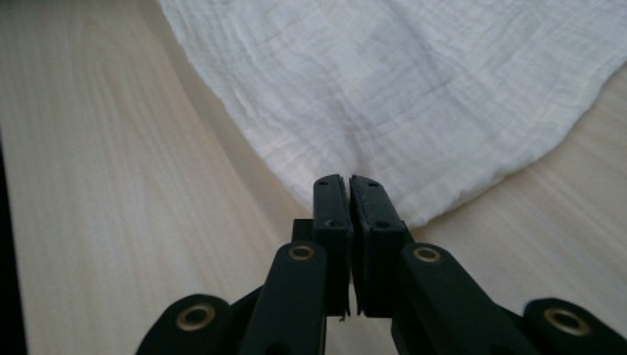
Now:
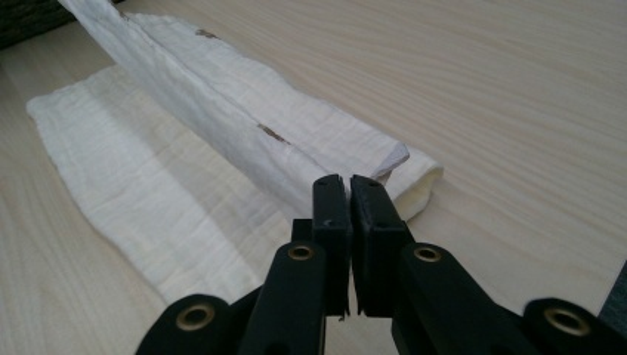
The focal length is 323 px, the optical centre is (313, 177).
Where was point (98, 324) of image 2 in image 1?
[198, 221]
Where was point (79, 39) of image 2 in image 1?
out of view
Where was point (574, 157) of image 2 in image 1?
out of view
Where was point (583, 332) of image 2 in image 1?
on the gripper
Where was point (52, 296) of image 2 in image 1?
[155, 185]
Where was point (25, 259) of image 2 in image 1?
[130, 145]
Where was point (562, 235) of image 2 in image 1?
out of view
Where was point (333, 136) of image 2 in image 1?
[471, 62]
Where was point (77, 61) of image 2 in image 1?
out of view
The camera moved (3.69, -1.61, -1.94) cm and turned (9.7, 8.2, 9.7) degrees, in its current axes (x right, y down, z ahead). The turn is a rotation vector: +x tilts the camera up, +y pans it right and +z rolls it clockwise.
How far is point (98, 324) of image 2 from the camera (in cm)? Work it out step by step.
Same point in image 1: (198, 221)
Lens distortion: small
Without the rotation = (198, 221) rotated by (-9.7, -8.2, -9.7) degrees = (151, 309)
Shift in x = 151 − 98 = 53 px
Pixels from centre = 151 − 313 = -162 px
Depth = (focal length × move right − pixels from centre × move ahead) ÷ shift = (323 × 3.69 − (-162) × (-1.94)) ÷ 53 = (1191.87 − 314.28) ÷ 53 = 877.59 ÷ 53 = 16.6 cm
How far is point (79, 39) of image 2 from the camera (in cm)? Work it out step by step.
Same point in image 1: out of view, so can't triangulate
Estimated depth ≈ 33.1 cm
